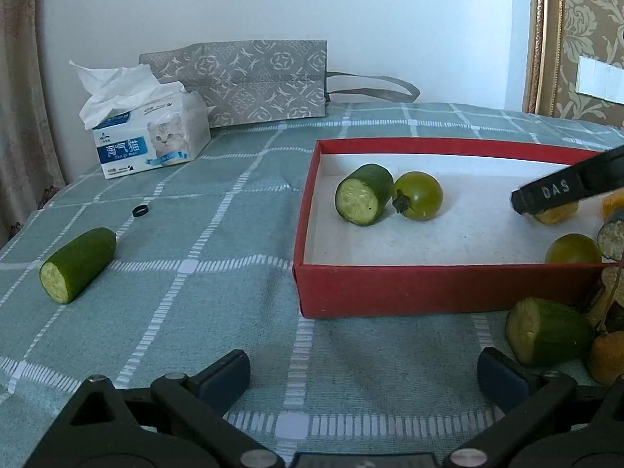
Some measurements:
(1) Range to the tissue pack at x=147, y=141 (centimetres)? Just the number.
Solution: 34.0
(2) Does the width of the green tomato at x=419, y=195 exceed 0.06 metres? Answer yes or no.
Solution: no
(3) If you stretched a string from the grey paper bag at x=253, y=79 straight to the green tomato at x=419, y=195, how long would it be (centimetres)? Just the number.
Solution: 35.8
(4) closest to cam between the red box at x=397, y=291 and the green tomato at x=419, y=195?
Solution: red box
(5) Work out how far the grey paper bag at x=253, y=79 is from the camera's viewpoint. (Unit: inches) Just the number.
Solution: 17.3
